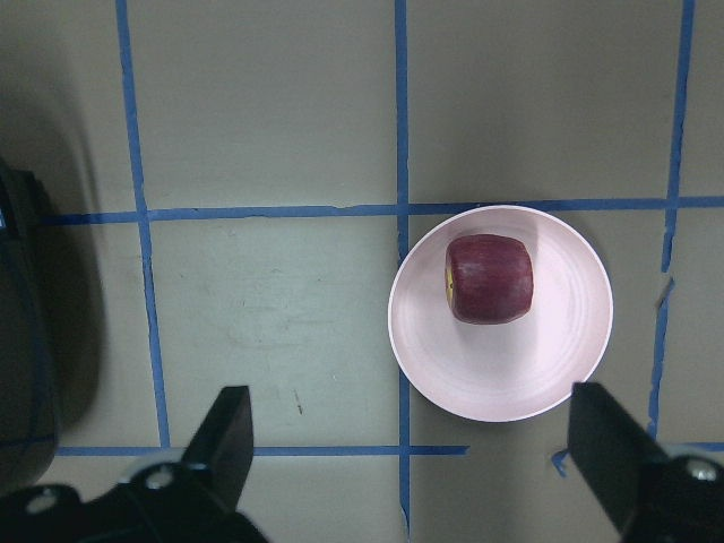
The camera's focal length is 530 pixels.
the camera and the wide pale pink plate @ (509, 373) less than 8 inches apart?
no

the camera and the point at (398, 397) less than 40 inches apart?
yes

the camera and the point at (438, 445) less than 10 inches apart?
no

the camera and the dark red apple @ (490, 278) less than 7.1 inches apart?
no

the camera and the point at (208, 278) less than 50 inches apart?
yes

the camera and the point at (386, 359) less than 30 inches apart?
yes

